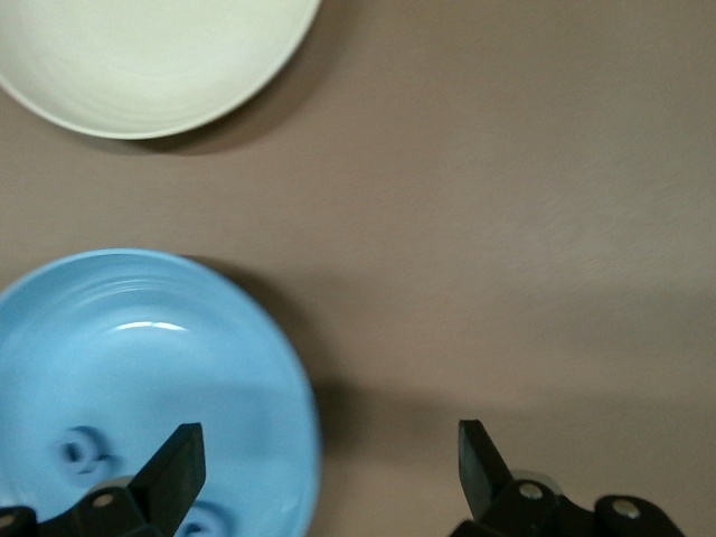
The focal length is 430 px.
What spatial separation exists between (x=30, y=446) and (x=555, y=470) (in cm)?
27.9

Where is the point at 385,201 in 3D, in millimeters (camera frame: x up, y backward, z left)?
(37, -232, -13)

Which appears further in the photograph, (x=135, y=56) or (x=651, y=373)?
(x=135, y=56)

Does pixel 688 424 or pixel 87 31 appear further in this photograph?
pixel 87 31

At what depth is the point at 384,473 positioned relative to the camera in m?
0.231

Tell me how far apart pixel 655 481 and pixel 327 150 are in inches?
9.58

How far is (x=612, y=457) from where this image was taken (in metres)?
0.222

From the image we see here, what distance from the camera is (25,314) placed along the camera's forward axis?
22.2 centimetres

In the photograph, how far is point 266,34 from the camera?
0.774ft

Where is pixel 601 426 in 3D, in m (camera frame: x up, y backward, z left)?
(-0.081, -0.223, -0.125)

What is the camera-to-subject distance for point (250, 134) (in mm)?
238

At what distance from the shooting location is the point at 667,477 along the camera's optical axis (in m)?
0.220

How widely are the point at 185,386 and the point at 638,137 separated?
0.893 feet

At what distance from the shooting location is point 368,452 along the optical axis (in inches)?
9.14

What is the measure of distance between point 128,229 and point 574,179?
0.805 ft

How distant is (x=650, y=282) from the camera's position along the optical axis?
0.726 ft
